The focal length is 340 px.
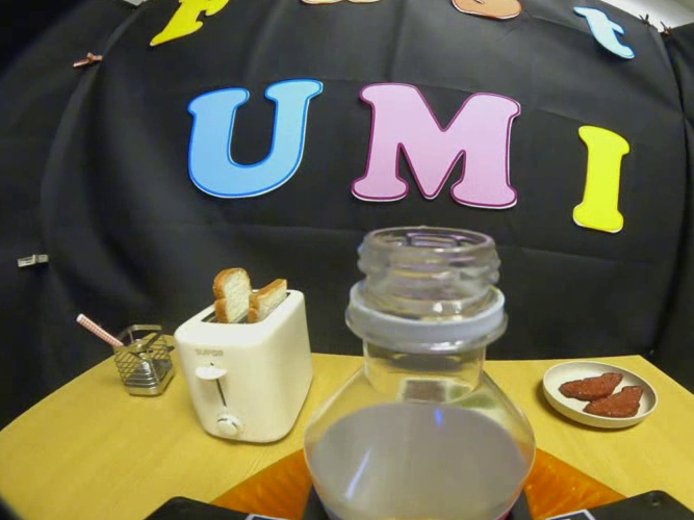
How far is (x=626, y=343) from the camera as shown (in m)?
0.667

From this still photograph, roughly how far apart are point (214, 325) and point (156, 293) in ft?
1.621

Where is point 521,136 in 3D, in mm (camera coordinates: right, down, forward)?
(369, -332, 646)

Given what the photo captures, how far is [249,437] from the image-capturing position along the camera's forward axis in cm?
34.2

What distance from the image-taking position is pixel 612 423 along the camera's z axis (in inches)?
11.85

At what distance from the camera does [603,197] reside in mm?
639

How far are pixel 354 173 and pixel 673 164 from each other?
35.77 inches

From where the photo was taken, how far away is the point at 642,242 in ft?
2.091

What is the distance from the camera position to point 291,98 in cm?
67.8

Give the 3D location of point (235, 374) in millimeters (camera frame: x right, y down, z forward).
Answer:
(-124, 133, 330)

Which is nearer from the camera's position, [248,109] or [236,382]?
[236,382]

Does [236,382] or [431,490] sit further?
[236,382]

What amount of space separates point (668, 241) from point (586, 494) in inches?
39.25

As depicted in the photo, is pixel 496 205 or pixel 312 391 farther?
pixel 496 205

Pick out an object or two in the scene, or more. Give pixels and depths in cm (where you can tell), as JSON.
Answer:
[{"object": "small wire basket", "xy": [145, 359]}, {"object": "white toaster", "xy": [245, 372], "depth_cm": 33.3}, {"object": "desk", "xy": [88, 462]}, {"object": "striped straw-like stick", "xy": [99, 330]}, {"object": "bottle", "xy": [419, 432], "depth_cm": 7.1}, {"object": "small white plate", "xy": [568, 408], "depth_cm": 35.1}]

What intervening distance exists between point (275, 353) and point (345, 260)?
0.357 metres

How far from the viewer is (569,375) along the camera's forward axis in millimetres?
464

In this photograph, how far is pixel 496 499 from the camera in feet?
0.192
